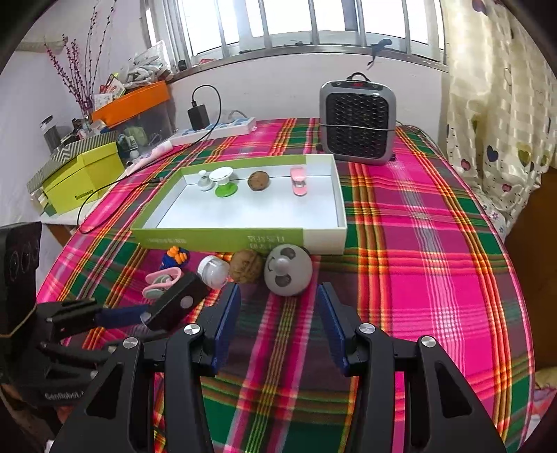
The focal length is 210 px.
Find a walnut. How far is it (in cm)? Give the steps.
Position in the image: (246, 269)
Endpoints: (246, 249), (246, 283)
Span in the image = 283 − 249 = 34 px
True span ≈ 2.9 cm
Distance = focal length × true span / span in the image = 210 × 2.9 / 34 = 17.9 cm
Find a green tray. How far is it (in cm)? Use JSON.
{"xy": [244, 237], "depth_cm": 19.4}
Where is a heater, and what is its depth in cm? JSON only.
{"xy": [359, 122], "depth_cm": 26.3}
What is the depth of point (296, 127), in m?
0.480
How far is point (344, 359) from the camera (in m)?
0.067
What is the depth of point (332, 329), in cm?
8.5
